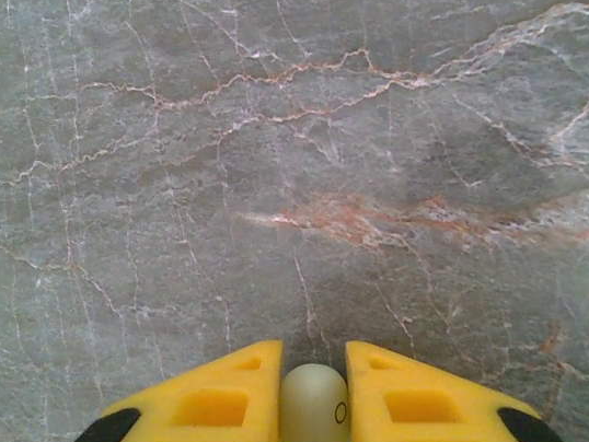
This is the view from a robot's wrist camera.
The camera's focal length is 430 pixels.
From the viewpoint of this photo, the spot at pixel (165, 255) is 11.3 cm away.
The distance between the camera and the spot at pixel (385, 388) comes out to 7.0 cm.
The direct distance between the spot at pixel (101, 421) and the spot at pixel (385, 388) works out to 4.3 cm.
From where the picture was taken, the spot at pixel (546, 310) is about 8.1 cm away.
Between the spot at pixel (298, 357) and the spot at pixel (101, 421), the object deeper in the scene is the spot at pixel (298, 357).
In this image, the depth of the spot at pixel (414, 211) is roughly 8.8 cm.
